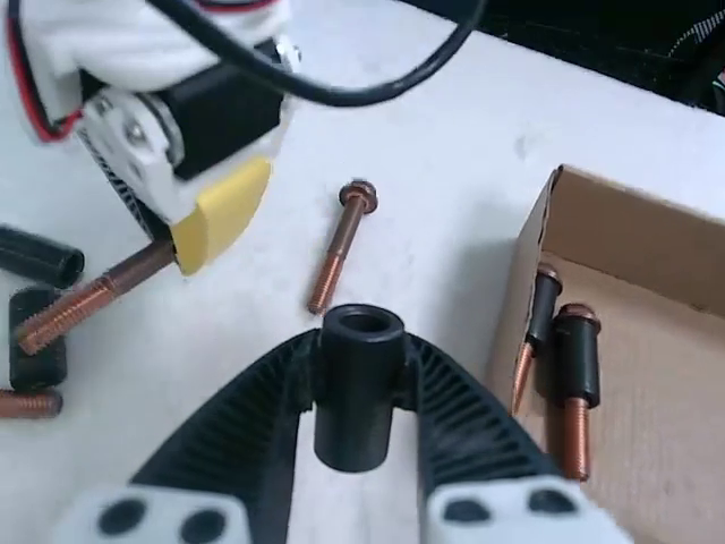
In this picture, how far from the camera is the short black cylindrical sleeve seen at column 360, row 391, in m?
0.119m
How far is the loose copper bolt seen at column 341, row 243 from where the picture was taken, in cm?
25.3cm
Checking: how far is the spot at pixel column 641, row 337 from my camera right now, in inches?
10.1in
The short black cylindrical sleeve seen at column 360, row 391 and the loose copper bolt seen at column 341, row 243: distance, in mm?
141mm
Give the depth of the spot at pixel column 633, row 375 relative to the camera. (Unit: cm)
24.1cm
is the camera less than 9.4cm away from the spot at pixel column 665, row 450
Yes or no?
no
